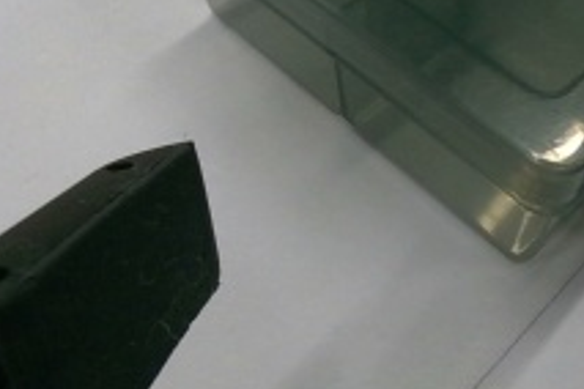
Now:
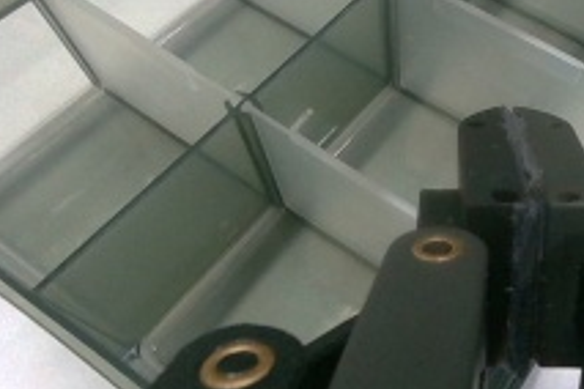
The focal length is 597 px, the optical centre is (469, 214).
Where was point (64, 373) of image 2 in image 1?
[295, 136]
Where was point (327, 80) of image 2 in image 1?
out of view
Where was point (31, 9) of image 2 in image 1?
out of view
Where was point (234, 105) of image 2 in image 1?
out of view
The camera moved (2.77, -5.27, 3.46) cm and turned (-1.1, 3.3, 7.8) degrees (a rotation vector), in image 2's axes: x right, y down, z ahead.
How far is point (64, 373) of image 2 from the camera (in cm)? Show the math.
Match in image 1: (295, 136)
Lens distortion: small
Without the rotation = (295, 136) rotated by (1.1, -3.3, -7.8) degrees = (247, 150)
Shift in y = 150 - 373 = -223 px
Pixels from centre = 150 - 214 = -64 px
Depth = (focal length · move down - pixels from centre · move ahead) / shift = (597 · (-5.27) - (-64) · 3.46) / (-223) = (-3146.19 - (-221.44)) / (-223) = -2924.75 / (-223) = 13.1 cm
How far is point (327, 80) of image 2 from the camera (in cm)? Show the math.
Match in image 1: out of view, so can't triangulate
Depth ≈ 14.0 cm
